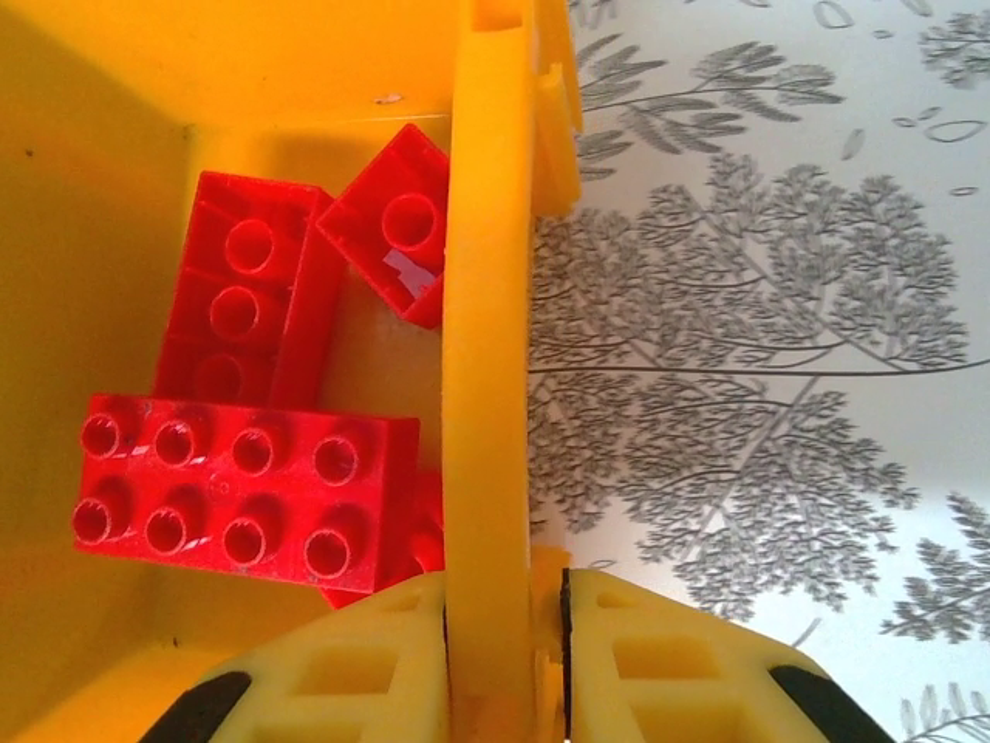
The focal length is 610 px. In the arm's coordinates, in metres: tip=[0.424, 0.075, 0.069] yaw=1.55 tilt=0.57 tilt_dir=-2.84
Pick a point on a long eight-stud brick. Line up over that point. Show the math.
Long eight-stud brick: at (248, 488)
Going straight down, the gripper lands at: (507, 601)
Offset right in the image ≈ -0.049 m
Offset up in the image ≈ 0.017 m
Image right, in the arm's axes = (cos(yaw), sin(yaw)) = (cos(1.55), sin(1.55)) = (0.021, 1.000)
Image up, in the arm's axes = (-sin(yaw), cos(yaw)) = (-1.000, 0.021)
Move = offset right * image right + offset up * image up = -0.049 * (0.021, 1.000) + 0.017 * (-1.000, 0.021) = (-0.018, -0.049) m
Target = tip + move = (0.424, 0.075) + (-0.018, -0.049) = (0.406, 0.026) m
Distance to move = sqrt((-0.018)^2 + (-0.049)^2) = 0.052 m
Lined up to begin with (within 0.02 m)? 0.052 >= 0.02, so no
